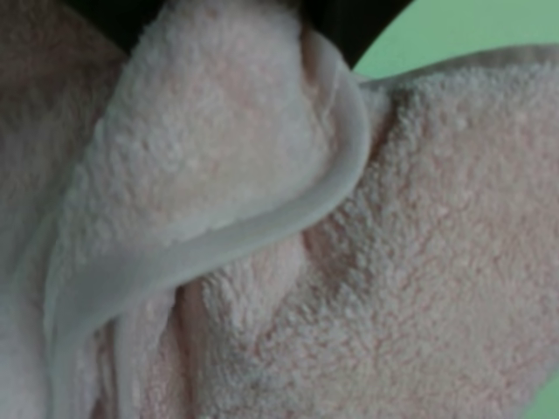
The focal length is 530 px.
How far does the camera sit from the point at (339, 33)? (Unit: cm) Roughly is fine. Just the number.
9
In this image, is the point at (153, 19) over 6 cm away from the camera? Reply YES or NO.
YES
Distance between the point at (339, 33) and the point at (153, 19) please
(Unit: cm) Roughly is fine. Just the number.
3
